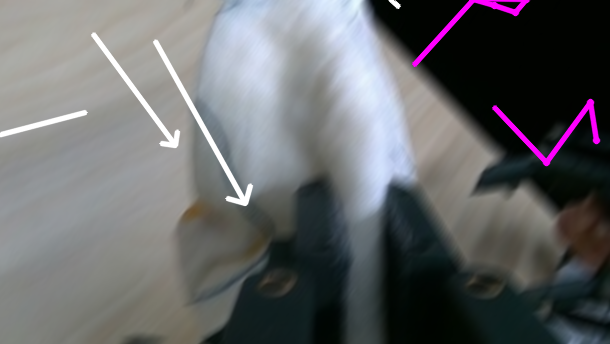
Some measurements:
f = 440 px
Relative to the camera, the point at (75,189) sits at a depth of 8in.
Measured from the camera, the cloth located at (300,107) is 4in away.
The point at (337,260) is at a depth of 3in.
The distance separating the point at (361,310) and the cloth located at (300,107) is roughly 2in.
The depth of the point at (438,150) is 15in.
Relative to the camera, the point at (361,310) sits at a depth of 3in.
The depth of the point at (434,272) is 3in.
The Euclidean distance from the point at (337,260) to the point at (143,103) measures 8in.
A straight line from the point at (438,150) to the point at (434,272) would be 13in long.
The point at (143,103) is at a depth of 10in.
